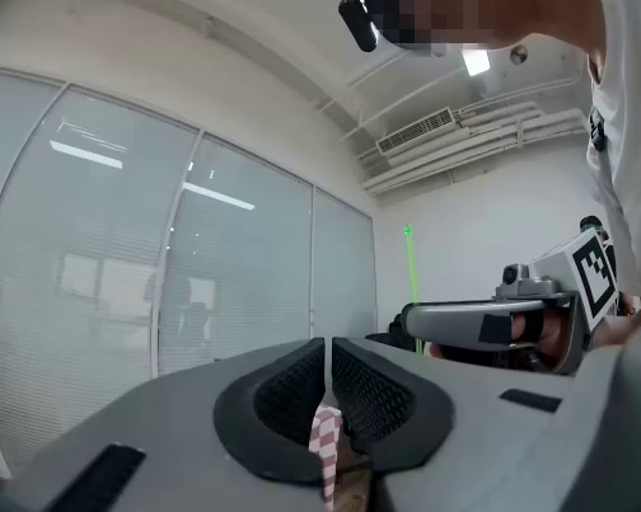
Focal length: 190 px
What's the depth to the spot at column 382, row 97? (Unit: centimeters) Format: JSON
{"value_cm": 174.6}
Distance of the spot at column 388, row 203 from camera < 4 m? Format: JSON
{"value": true}
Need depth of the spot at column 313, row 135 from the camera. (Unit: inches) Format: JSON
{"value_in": 74.3}
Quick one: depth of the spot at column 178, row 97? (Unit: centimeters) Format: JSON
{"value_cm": 91.7}
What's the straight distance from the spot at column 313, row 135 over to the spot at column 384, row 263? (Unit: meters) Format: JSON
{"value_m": 1.734}
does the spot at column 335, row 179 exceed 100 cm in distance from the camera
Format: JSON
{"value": true}
